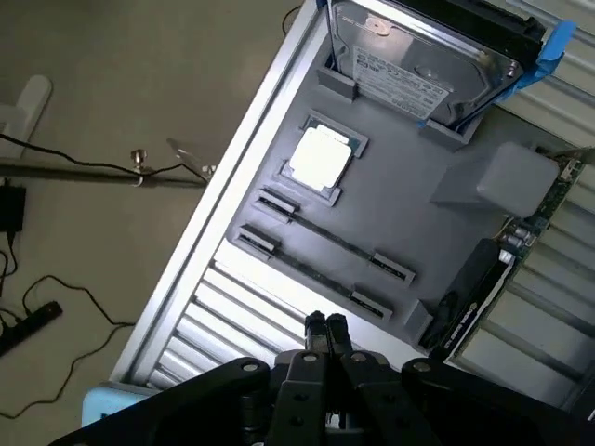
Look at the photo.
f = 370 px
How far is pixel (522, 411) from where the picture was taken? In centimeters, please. 8.1 centimeters
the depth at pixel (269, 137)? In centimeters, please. 32.6 centimeters
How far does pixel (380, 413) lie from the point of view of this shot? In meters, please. 0.079 meters
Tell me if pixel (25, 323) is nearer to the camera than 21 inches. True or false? false
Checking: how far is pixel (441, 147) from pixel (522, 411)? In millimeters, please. 253 millimeters
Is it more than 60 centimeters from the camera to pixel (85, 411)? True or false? false
